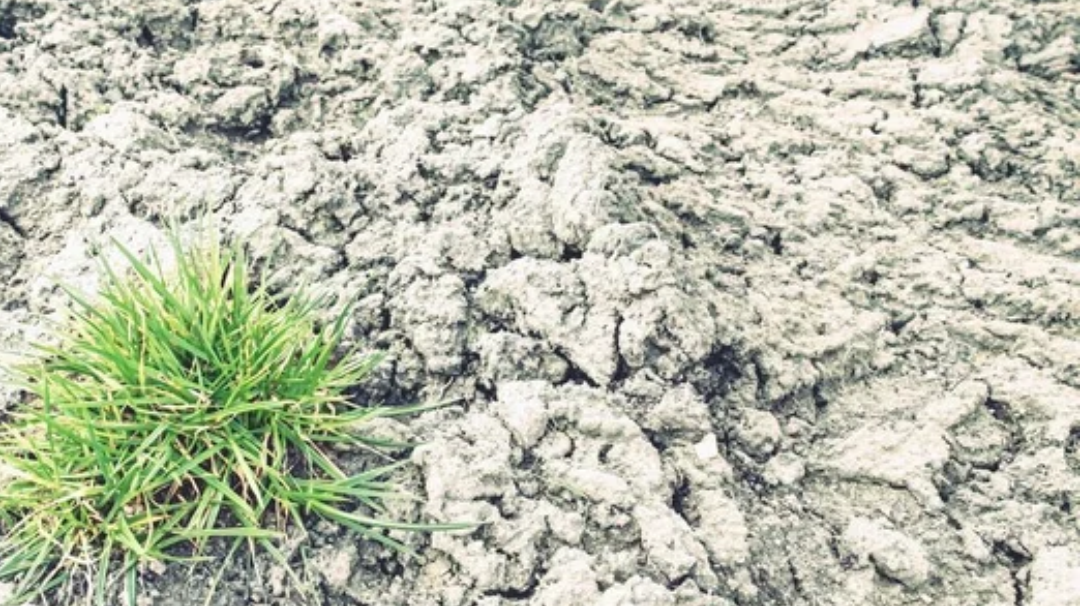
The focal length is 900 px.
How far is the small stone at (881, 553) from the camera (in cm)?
43.3
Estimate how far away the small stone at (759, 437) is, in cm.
47.3
